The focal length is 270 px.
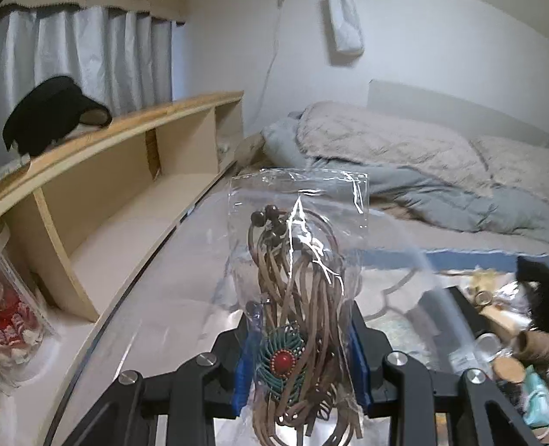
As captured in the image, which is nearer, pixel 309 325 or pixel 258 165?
pixel 309 325

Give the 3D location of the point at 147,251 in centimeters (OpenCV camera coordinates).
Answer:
(-28.5, 6.0, 54.7)

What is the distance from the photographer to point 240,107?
1140 mm

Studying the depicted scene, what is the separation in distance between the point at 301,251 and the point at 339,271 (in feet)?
0.06

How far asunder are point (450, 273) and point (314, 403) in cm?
54.1

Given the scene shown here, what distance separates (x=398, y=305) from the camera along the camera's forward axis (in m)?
0.42

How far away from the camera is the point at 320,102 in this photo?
1013 mm

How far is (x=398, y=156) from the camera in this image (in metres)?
0.74

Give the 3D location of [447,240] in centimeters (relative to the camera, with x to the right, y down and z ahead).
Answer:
(49.1, 4.4, 64.4)

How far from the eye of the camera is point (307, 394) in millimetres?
89

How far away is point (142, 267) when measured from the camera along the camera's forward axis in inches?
21.31

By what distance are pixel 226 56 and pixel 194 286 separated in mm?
1040

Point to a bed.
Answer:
(432, 170)

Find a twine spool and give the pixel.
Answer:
(538, 345)

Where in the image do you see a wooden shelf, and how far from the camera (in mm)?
[85,187], 587 mm

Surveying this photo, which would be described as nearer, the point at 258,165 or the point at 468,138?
the point at 258,165

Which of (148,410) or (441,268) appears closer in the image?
(148,410)

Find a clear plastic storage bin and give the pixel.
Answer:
(158, 291)

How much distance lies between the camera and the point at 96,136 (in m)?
0.35

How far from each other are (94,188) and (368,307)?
2.459ft

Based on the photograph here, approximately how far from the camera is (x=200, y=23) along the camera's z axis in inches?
37.40
